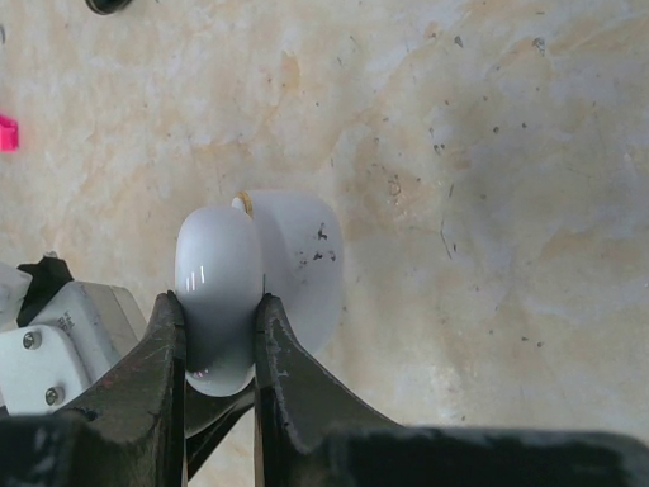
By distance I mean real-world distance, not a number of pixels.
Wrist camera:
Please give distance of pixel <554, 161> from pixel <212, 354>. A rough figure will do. Around 15 centimetres.
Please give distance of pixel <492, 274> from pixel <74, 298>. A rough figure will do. Around 16 centimetres.
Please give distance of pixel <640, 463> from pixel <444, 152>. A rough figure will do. Around 20 centimetres.
